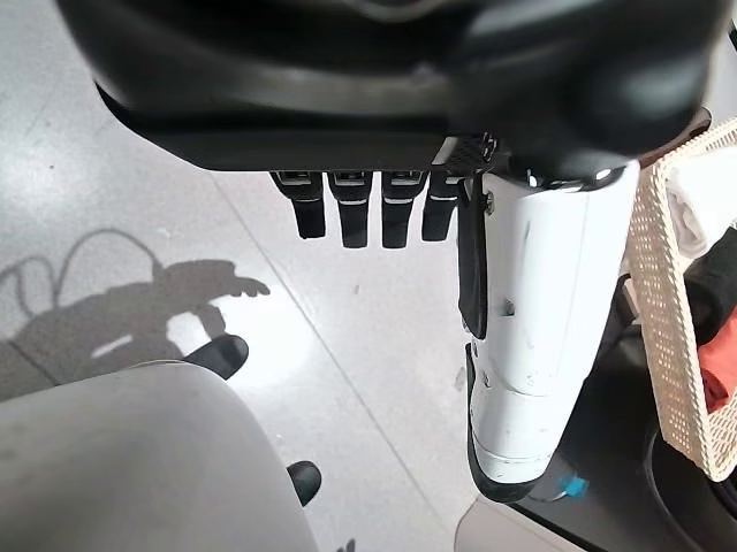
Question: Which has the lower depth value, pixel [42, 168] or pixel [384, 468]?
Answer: Pixel [42, 168]

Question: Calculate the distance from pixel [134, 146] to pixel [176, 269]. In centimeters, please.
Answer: Approximately 17.6 centimeters

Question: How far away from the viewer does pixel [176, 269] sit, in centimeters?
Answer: Approximately 54.1 centimeters

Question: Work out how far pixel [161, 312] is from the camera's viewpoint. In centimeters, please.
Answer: Approximately 53.6 centimeters

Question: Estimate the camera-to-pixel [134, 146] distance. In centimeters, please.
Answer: Approximately 51.5 centimeters

